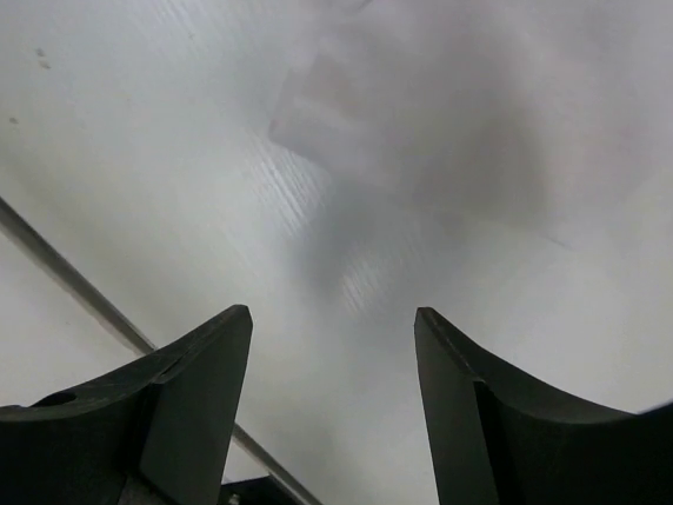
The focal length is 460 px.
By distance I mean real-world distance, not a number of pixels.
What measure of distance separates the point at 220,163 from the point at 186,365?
0.516 ft

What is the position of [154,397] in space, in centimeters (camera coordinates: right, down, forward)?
(-3.1, 2.5, 7.9)

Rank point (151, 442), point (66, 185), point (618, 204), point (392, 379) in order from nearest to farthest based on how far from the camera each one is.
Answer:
point (151, 442) → point (618, 204) → point (66, 185) → point (392, 379)

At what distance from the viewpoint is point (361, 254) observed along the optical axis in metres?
0.261

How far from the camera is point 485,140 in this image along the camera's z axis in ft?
0.677

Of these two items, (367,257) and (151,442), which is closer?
(151,442)

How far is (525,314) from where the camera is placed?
0.277 metres

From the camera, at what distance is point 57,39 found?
0.203 m

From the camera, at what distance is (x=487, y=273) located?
26.0 cm

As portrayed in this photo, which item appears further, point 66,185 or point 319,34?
point 66,185

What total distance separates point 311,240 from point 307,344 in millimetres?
88

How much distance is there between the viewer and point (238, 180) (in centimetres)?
23.9

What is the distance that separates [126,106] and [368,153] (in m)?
0.117

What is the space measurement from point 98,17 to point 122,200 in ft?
0.305

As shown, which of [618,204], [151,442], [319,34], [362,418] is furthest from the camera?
[362,418]

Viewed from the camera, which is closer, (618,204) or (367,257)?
(618,204)

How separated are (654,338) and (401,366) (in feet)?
0.525

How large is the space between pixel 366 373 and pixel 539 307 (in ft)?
0.411

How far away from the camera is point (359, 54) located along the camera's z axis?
0.629ft

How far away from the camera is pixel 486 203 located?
230 millimetres

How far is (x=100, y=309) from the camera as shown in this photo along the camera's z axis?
307 millimetres

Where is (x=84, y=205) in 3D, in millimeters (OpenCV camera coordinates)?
(-140, -26, 258)

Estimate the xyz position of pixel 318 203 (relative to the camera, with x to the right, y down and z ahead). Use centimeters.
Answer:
(-0.9, -2.6, 24.2)
